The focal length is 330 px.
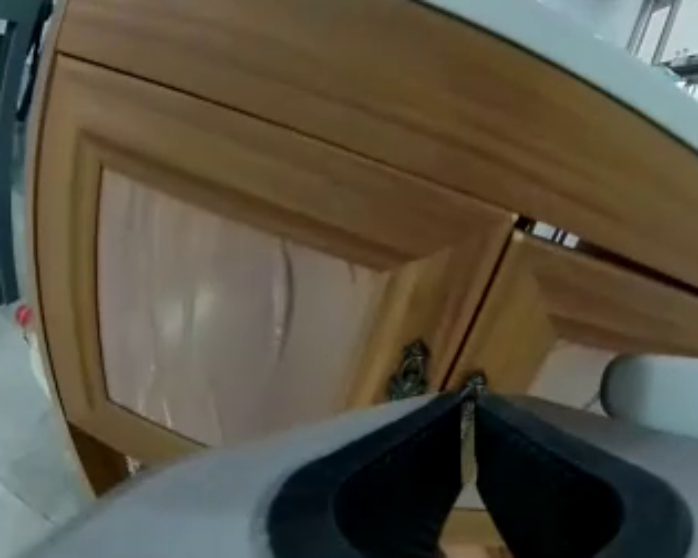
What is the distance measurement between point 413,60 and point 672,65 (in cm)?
497.0

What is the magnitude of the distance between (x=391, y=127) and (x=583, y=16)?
6.797m

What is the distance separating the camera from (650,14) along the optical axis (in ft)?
9.235

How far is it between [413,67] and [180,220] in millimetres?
141

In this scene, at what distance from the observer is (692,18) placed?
6.321 feet

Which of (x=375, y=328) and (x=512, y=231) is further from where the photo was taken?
(x=375, y=328)

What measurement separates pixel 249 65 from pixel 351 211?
0.263 ft

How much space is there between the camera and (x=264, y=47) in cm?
13.1

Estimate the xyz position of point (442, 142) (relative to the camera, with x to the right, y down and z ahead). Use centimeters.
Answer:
(3.8, -5.9, 13.2)

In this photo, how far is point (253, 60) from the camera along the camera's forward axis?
0.134 meters

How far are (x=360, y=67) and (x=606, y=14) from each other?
688.6 centimetres

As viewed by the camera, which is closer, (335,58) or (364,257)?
(335,58)

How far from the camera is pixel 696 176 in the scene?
0.346 feet

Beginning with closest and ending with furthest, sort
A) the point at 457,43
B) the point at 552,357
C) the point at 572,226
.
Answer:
the point at 457,43 < the point at 572,226 < the point at 552,357

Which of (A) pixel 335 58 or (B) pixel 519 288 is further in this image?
(B) pixel 519 288

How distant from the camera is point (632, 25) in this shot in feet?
10.544

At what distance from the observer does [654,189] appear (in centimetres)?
11.5

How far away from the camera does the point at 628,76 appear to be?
97mm

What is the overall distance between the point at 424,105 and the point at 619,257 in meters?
0.128

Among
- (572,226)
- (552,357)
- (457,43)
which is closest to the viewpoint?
(457,43)

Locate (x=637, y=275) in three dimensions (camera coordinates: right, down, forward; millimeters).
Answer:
(150, 3, 134)

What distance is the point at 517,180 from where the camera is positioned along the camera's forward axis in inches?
5.17

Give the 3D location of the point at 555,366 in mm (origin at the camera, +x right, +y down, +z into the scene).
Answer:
(115, 55, 168)
